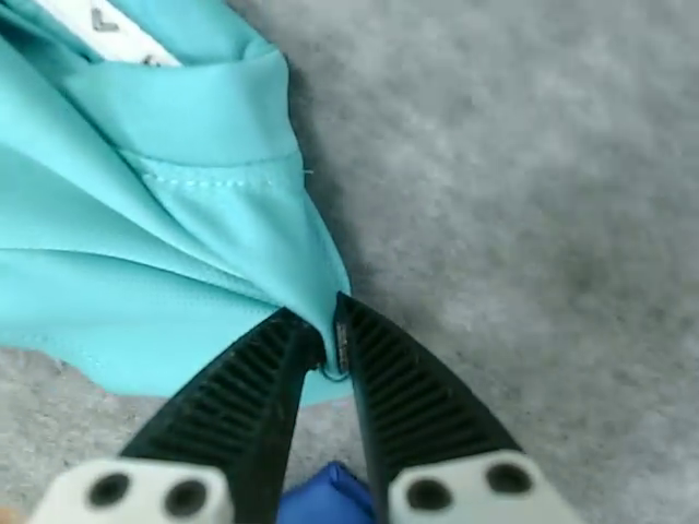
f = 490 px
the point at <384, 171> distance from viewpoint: 124 mm
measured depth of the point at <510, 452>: 82 mm
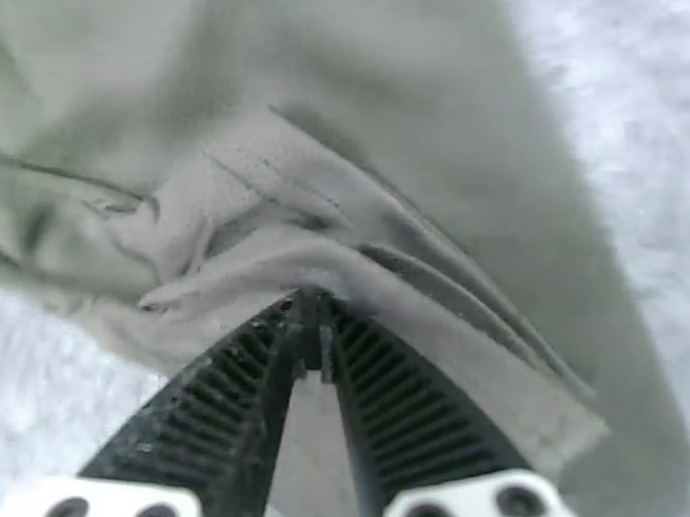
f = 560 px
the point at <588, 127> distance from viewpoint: 141 mm
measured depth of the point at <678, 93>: 139 mm
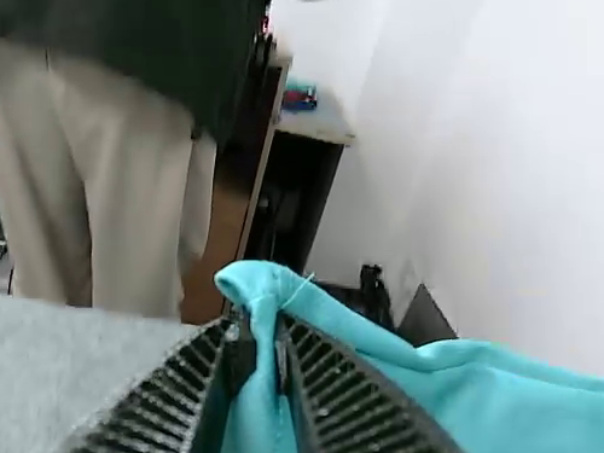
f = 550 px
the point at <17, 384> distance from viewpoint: 539 mm
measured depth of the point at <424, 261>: 1255 mm
